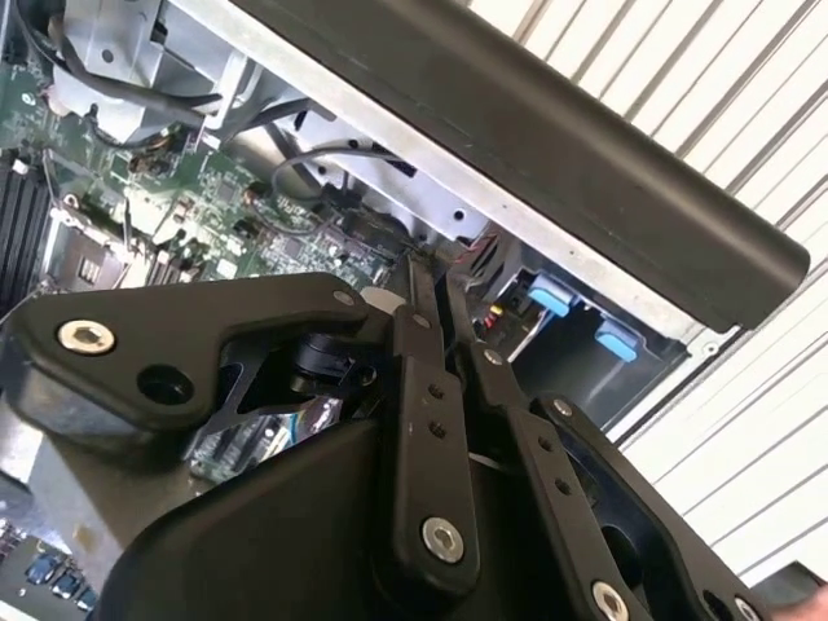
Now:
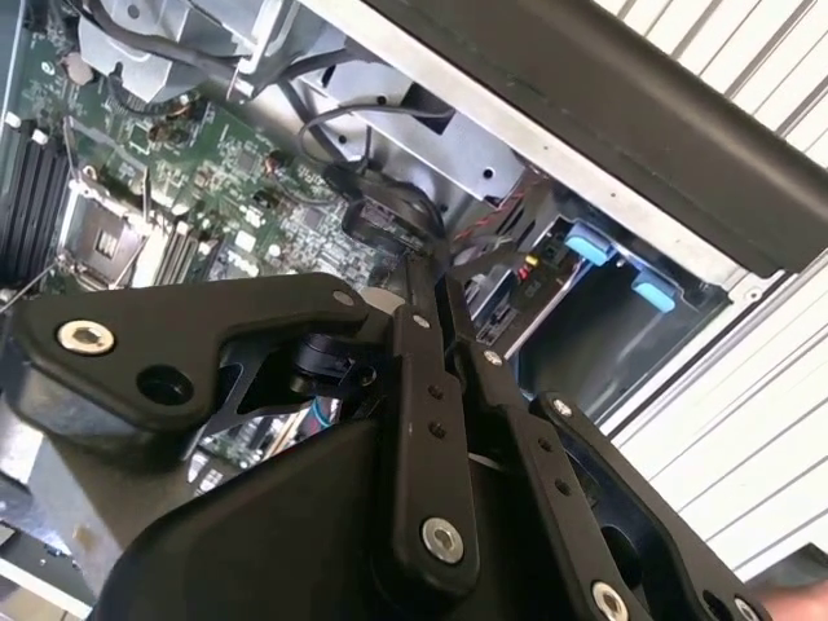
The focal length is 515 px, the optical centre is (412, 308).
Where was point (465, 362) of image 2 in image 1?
on the gripper
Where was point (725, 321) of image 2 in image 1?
[686, 371]
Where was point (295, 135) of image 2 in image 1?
[274, 168]
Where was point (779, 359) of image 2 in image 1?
[755, 386]
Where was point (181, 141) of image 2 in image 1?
[162, 172]
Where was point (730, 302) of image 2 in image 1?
[689, 354]
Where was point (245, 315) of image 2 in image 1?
on the gripper
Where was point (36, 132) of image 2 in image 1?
[17, 162]
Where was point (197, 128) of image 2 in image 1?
[177, 159]
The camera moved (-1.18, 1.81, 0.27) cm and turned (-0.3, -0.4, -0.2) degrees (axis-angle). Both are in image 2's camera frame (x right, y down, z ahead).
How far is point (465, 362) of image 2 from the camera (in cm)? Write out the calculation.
In image 1: it moves with the camera, so can't triangulate
Estimated depth: about 12.3 cm
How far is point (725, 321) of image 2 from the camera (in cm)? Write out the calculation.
In image 1: (686, 371)
Lens distortion: small
Without the rotation = (686, 371) rotated by (0.3, 0.4, 0.2) degrees = (690, 369)
Parallax in y = 369 - 321 = 48 px
Pixels from centre = 369 - 308 = 61 px
Depth = (focal length * move down - pixels from centre * move ahead) / parallax = (515 * 1.81 - 61 * 0.27) / 48 = (932.15 - 16.47) / 48 = 915.68 / 48 = 19.1 cm
